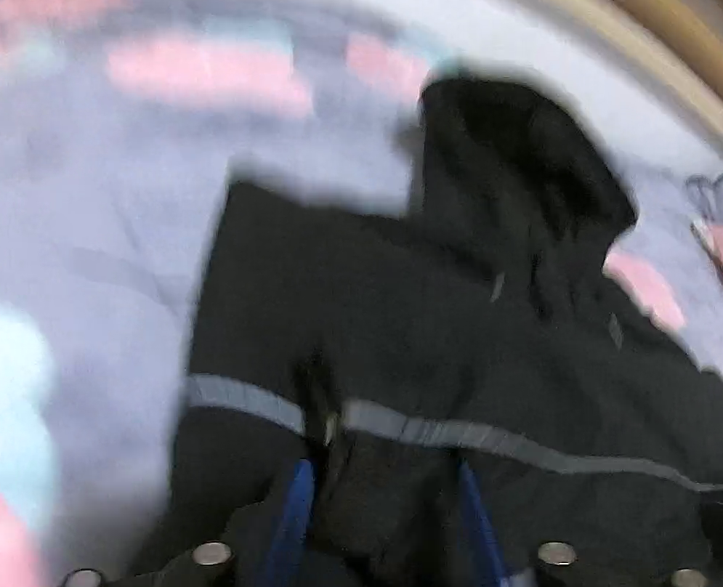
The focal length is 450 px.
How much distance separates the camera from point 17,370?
15.5cm

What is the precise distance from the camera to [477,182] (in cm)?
36.9

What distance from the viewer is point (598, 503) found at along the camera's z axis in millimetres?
206

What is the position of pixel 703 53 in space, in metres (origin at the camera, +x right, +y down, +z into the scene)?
(0.657, -0.514, 0.608)

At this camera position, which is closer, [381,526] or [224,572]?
[224,572]

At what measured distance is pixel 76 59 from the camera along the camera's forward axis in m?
0.35

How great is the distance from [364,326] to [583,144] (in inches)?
13.58

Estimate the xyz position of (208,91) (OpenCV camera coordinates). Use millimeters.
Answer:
(-142, -191, 373)

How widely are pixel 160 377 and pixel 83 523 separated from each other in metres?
0.08

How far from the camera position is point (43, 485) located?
0.428 ft

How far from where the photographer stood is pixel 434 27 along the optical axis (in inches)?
27.14

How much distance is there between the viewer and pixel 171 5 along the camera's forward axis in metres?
0.52

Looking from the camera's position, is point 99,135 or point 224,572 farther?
point 99,135

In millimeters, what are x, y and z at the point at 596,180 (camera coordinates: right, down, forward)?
(241, -125, 416)

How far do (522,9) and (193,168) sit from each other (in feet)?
2.20

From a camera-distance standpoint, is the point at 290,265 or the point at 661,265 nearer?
the point at 290,265

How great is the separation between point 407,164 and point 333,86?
0.15 metres

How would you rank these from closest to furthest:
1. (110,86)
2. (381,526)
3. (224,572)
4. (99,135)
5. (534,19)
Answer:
(224,572)
(381,526)
(99,135)
(110,86)
(534,19)

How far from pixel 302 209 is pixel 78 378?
0.530 feet

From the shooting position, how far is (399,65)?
0.61 metres

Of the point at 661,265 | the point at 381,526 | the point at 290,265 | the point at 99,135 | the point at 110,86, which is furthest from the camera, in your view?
the point at 661,265

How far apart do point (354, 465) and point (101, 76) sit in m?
0.41

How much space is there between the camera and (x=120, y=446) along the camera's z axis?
158 mm
